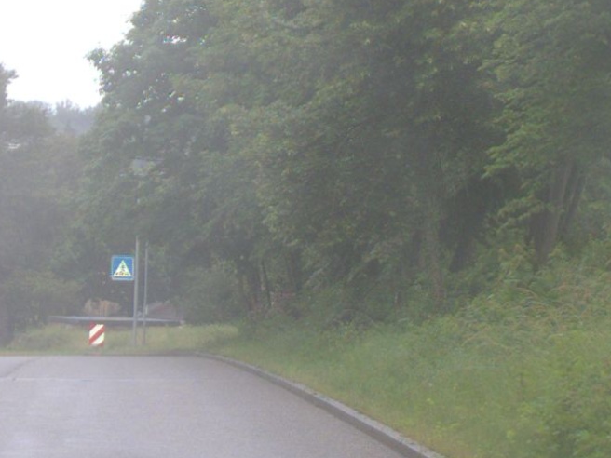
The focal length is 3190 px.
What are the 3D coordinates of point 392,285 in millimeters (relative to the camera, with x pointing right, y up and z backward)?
(1602, -1044, -59143)

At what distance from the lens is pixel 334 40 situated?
47395mm

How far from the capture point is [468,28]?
46080 millimetres

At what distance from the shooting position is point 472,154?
55.3 m

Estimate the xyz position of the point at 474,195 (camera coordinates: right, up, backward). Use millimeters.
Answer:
(2653, 529, -50356)

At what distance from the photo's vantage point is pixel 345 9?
163ft

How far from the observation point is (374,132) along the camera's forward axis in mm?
48517

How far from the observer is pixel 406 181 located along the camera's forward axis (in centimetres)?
4881

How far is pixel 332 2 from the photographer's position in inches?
2289

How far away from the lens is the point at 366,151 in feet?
160

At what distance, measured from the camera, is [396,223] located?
4906cm
